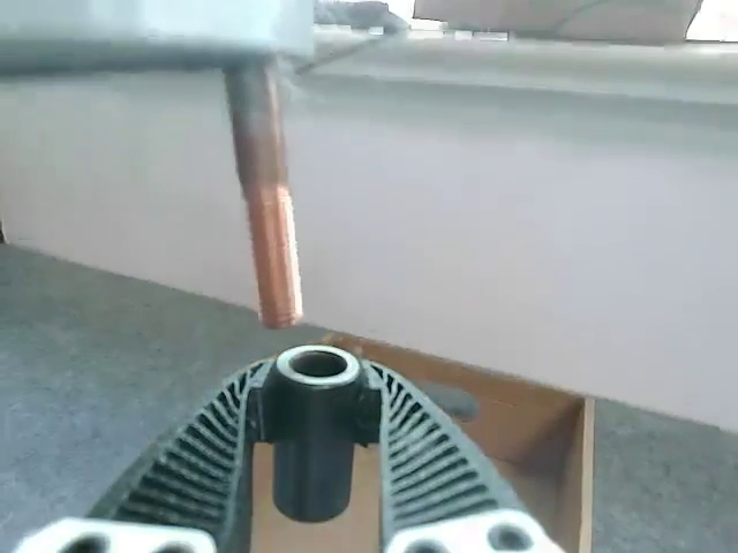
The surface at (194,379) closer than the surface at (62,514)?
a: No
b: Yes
a

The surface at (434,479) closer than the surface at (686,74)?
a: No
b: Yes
b

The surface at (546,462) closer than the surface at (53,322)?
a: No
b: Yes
b

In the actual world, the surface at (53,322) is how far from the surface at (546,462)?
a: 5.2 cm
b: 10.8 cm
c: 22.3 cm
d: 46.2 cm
d

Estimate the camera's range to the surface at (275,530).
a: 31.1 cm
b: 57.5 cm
a

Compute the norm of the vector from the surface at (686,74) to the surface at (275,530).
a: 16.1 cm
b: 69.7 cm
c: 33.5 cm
c

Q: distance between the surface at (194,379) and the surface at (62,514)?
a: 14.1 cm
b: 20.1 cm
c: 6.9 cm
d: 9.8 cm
a

